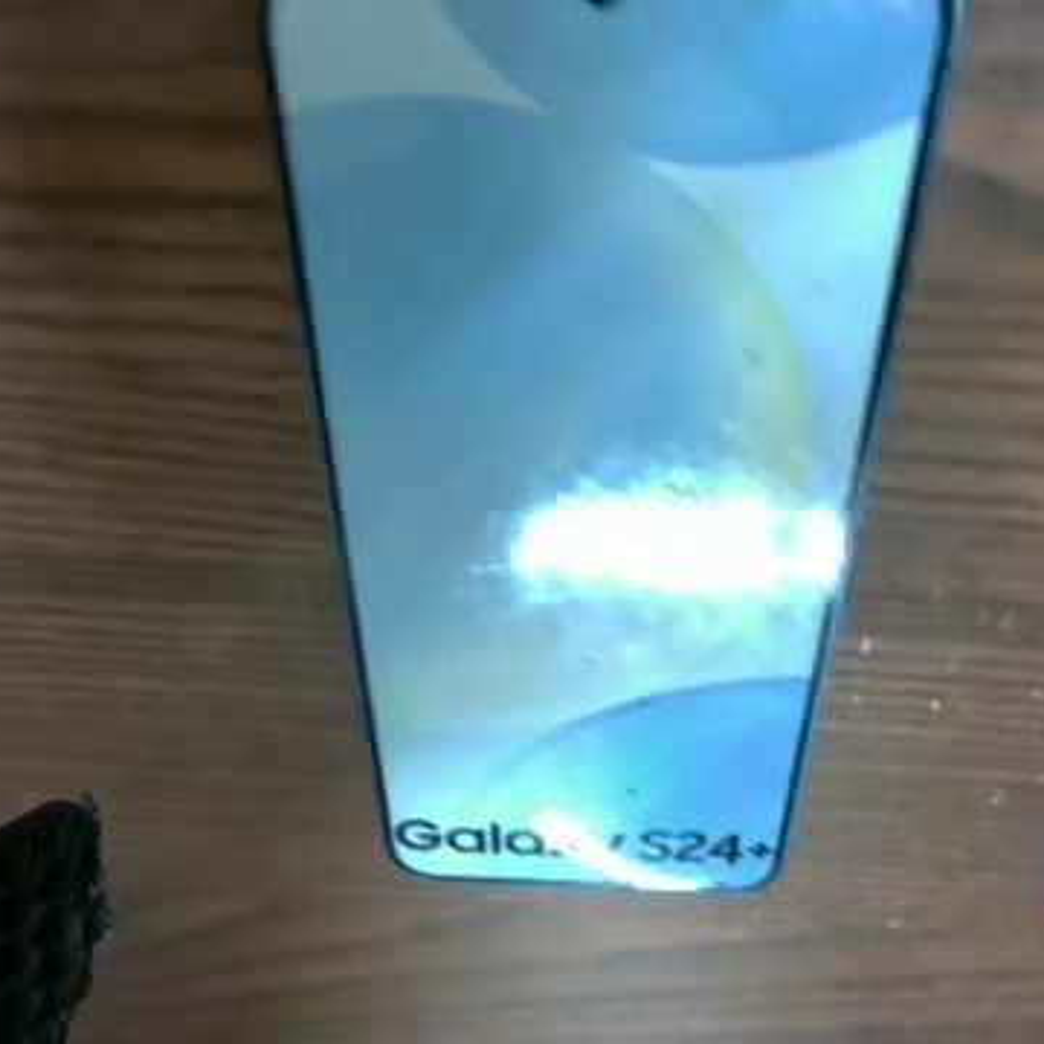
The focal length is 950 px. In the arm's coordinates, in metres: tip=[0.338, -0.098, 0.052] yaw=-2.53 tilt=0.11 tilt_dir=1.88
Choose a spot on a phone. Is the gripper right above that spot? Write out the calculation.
Phone: pixel (587, 439)
Going straight down, the gripper lands at: (566, 572)
Offset right in the image ~ 0.003 m
Offset up in the image ~ 0.022 m
Image right, in the arm's axes = (cos(yaw), sin(yaw)) = (cos(-2.53), sin(-2.53)) = (-0.819, -0.574)
Image up, in the arm's axes = (-sin(yaw), cos(yaw)) = (0.574, -0.819)
Move = offset right * image right + offset up * image up = 0.003 * (-0.819, -0.574) + 0.022 * (0.574, -0.819) = (0.010, -0.020) m
Goal = tip + move = (0.338, -0.098) + (0.010, -0.020) = (0.348, -0.118) m
Length of the move = sqrt(0.010**2 + (-0.020)**2) = 0.022 m
Lined up (within 0.02 m)? 0.022 >= 0.02, so no
